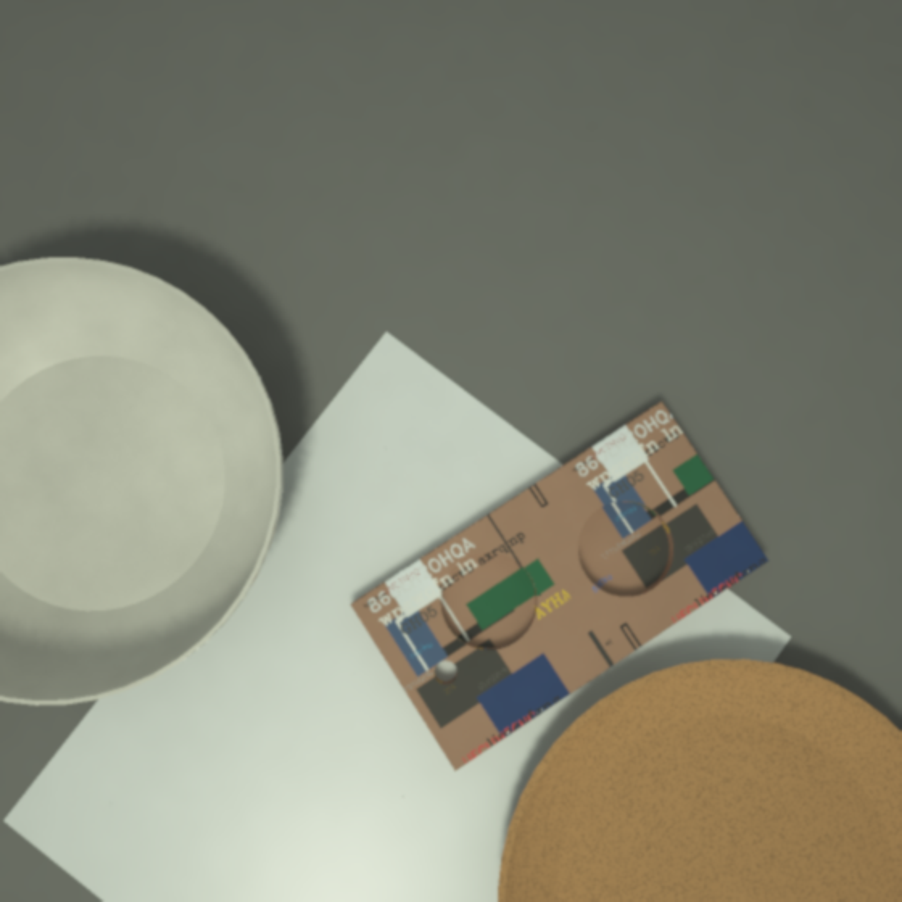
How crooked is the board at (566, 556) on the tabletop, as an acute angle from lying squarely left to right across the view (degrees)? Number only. 33
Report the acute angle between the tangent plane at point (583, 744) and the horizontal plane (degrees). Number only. 29
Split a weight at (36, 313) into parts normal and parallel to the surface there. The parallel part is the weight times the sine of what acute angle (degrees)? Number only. 45
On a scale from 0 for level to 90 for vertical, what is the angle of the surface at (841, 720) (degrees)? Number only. 28
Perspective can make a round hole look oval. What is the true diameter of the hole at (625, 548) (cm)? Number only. 5
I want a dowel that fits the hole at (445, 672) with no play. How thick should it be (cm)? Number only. 1
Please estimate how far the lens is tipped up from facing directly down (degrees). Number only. 5
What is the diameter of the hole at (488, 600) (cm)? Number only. 5
